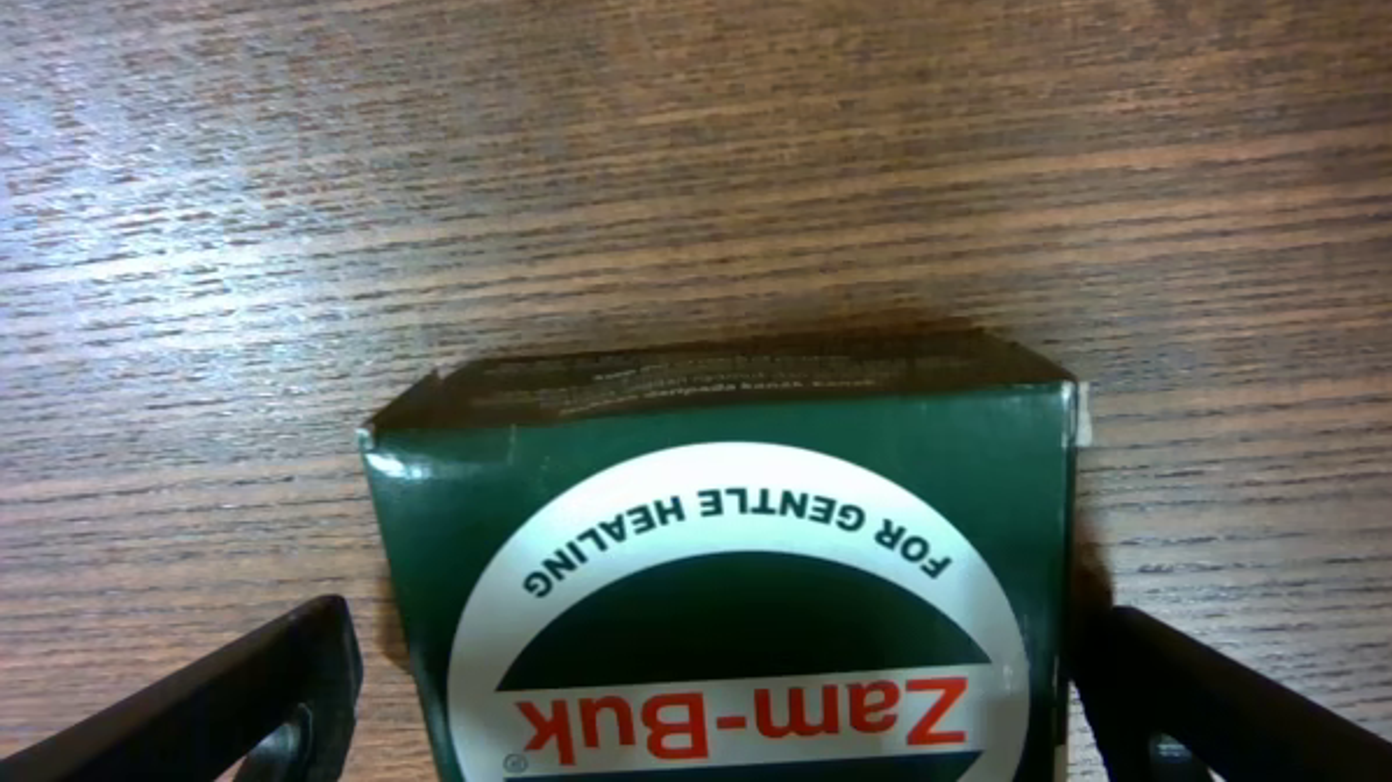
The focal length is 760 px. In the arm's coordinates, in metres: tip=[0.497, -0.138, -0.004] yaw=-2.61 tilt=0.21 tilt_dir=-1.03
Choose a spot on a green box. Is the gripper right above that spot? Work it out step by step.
Green box: at (727, 541)
Going straight down, the gripper lands at: (736, 637)
Error right in the picture ≈ -0.001 m
Error up in the picture ≈ 0.025 m
Picture right, in the arm's axes = (cos(yaw), sin(yaw)) = (cos(-2.61), sin(-2.61)) = (-0.862, -0.507)
Picture up, in the arm's axes = (-sin(yaw), cos(yaw)) = (0.507, -0.862)
Move = error right × picture right + error up × picture up = -0.001 × (-0.862, -0.507) + 0.025 × (0.507, -0.862) = (0.014, -0.021) m
Goal = tip + move = (0.497, -0.138) + (0.014, -0.021) = (0.511, -0.159) m
Distance to move = √(0.014² + (-0.021)²) = 0.025 m
Lined up (within 0.02 m)? 0.025 ≥ 0.02, so no
